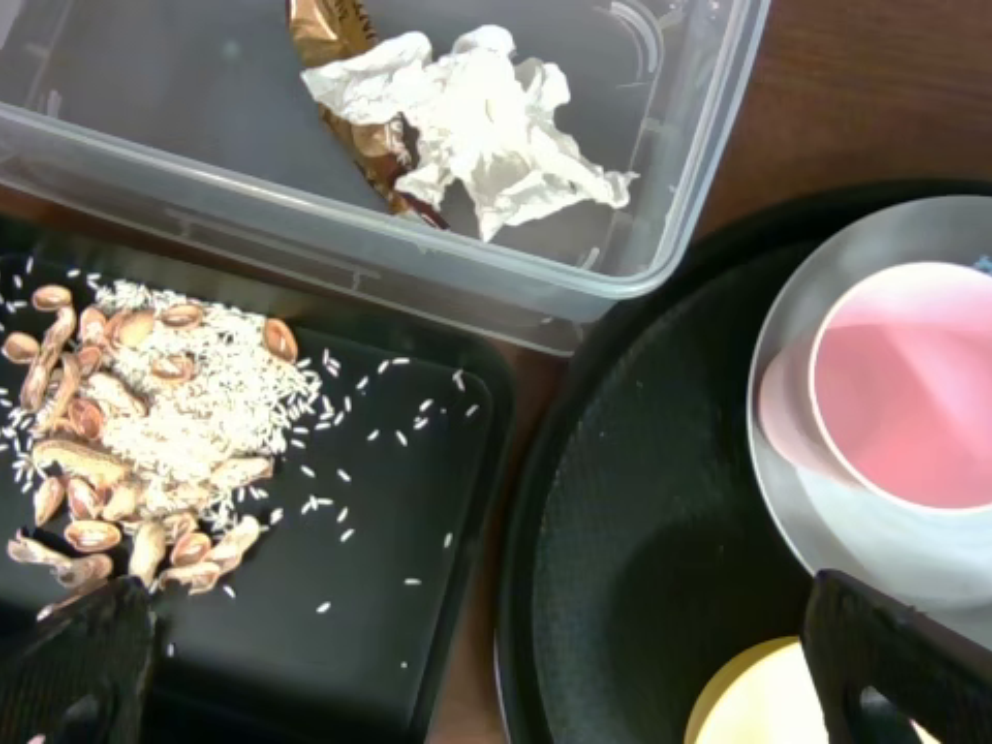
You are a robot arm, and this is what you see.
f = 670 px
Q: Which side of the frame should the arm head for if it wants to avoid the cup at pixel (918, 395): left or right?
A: left
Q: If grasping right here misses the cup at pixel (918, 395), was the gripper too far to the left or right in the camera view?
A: left
